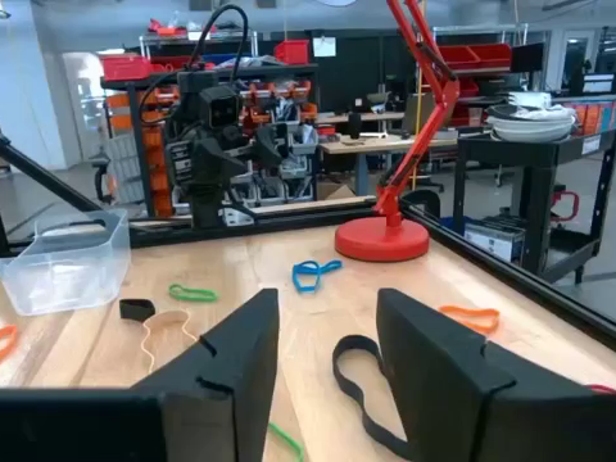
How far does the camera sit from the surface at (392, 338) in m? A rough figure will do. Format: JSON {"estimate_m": 0.1}
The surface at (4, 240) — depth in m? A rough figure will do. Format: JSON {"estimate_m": 0.7}
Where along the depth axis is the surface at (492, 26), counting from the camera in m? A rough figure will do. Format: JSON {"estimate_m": 5.1}
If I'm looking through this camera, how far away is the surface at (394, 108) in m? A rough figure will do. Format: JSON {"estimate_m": 4.6}
